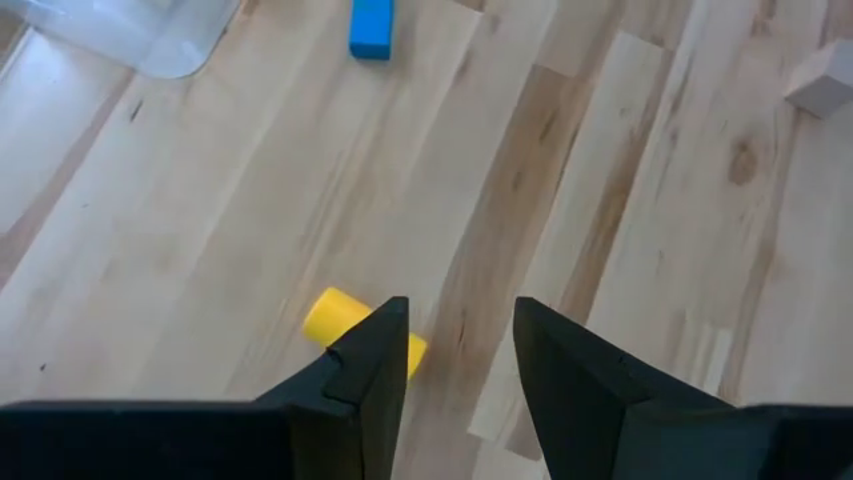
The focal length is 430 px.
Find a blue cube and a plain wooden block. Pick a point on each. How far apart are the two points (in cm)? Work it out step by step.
Blue cube: pixel (371, 26), depth ≈ 26.5 cm
Plain wooden block: pixel (819, 92), depth ≈ 27.8 cm
Offset in the image plane ≈ 29.1 cm
Depth offset = 27.8 − 26.5 = 1.3 cm
Straight-line distance = √(offset in the image plane² + depth offset²) = √(29.1² + 1.3²) = 29.1 cm
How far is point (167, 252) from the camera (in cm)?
24.6
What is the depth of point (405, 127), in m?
0.271
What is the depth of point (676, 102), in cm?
28.8
